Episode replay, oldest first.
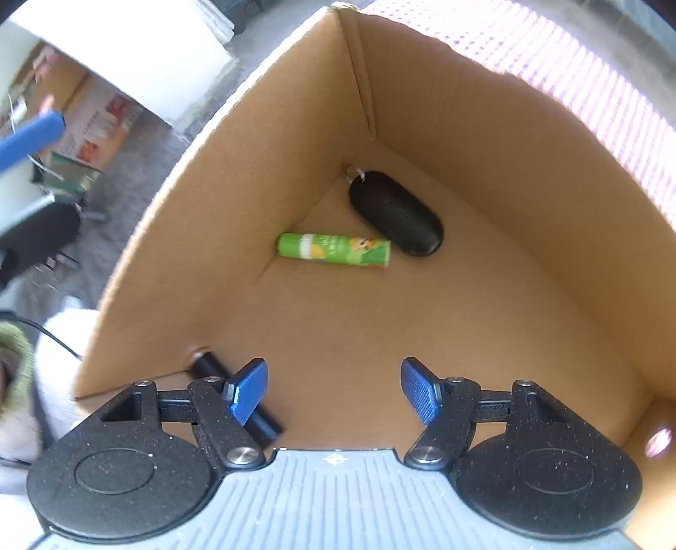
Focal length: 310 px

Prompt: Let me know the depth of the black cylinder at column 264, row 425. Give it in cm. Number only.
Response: 18.3

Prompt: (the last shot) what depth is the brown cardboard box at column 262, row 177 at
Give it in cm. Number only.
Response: 12.8

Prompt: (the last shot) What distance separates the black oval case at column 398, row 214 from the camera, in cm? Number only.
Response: 16.6

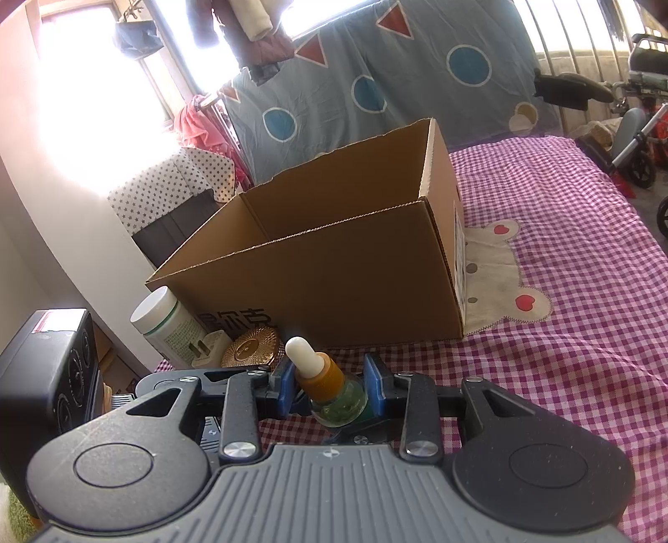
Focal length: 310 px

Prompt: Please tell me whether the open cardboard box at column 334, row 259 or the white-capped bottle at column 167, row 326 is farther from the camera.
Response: white-capped bottle

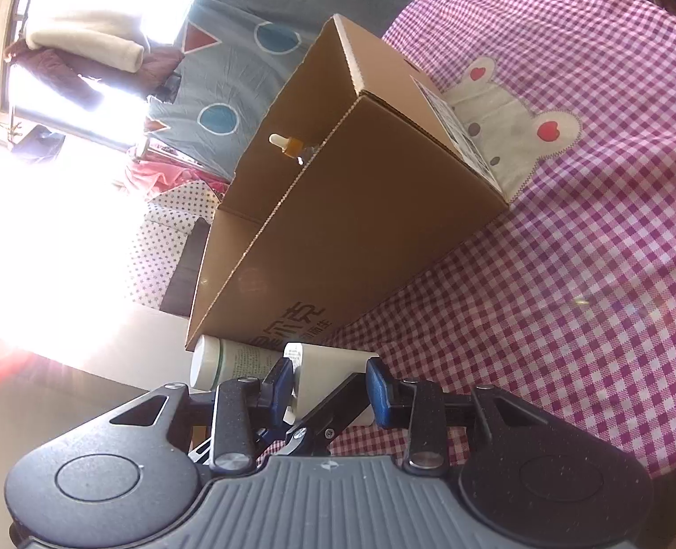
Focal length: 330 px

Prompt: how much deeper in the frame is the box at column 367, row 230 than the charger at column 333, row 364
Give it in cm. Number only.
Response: 4.4

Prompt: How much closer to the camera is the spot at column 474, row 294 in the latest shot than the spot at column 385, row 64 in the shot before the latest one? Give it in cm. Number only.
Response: 100.7

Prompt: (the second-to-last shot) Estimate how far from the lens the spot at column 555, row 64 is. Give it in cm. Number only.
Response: 89.4

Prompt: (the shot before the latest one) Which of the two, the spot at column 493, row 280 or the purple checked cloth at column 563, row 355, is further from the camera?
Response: spot at column 493, row 280

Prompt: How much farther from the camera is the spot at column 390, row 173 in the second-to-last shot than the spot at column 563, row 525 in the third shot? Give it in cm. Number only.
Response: 31.8

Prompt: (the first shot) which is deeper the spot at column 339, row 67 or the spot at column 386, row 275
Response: spot at column 386, row 275

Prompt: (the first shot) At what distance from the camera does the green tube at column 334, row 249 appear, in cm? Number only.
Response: 17.4

